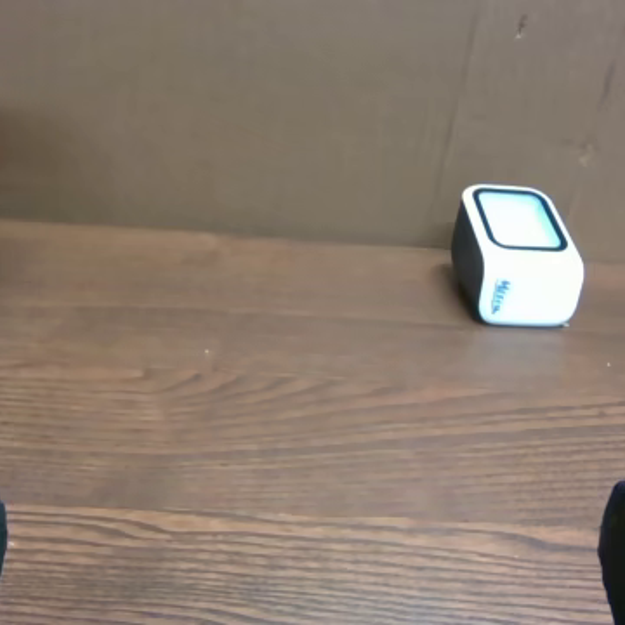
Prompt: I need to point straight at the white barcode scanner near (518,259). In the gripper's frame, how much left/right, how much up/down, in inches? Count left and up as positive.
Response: (-7.3, -3.7)

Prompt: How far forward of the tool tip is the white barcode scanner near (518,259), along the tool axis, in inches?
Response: 14.5

